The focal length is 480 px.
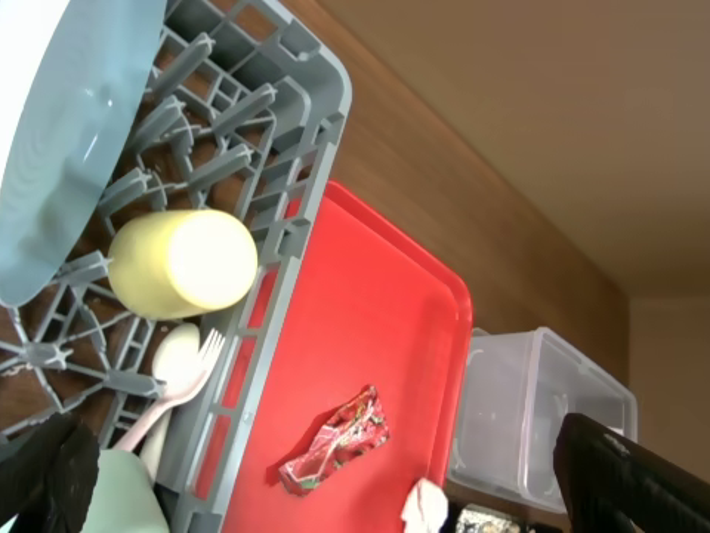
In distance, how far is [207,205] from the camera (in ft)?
1.258

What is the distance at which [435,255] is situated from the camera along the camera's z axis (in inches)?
23.16

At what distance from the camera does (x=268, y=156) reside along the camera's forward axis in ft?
1.381

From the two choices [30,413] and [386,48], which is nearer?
[30,413]

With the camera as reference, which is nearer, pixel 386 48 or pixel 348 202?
pixel 348 202

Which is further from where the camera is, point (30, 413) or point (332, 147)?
point (332, 147)

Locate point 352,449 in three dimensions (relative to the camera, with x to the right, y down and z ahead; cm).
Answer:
(-0.3, 17.4, 45.6)

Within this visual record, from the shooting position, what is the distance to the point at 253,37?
0.375m

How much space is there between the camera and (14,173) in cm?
15.4

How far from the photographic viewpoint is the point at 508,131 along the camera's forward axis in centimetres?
62.9

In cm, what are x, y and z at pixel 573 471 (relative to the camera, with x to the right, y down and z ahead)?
(4.0, 3.8, 9.1)

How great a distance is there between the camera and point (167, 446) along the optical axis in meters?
0.313

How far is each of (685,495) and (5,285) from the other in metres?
0.214

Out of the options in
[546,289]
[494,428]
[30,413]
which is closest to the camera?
[30,413]

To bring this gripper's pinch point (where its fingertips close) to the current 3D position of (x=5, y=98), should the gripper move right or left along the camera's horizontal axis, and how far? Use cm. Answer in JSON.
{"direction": "left", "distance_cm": 9.6}

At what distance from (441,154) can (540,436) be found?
418 mm

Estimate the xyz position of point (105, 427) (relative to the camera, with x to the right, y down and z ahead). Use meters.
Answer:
(-0.165, 0.106, 0.307)

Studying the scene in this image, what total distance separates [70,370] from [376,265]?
1.005 feet

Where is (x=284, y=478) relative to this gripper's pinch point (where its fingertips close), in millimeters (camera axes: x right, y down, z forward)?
(-53, 146, 307)

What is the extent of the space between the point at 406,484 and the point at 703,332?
71.5cm

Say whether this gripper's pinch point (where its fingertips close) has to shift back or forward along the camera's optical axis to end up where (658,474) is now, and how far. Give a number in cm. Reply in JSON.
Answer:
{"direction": "back", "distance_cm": 2.5}

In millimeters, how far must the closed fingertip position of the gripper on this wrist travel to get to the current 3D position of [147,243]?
214

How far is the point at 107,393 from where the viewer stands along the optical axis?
311mm

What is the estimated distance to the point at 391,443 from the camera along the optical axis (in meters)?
0.500

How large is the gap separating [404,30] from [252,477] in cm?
46.5

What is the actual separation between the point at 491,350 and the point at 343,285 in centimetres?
21.2

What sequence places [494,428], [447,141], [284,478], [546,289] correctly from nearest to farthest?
[284,478] < [494,428] < [447,141] < [546,289]
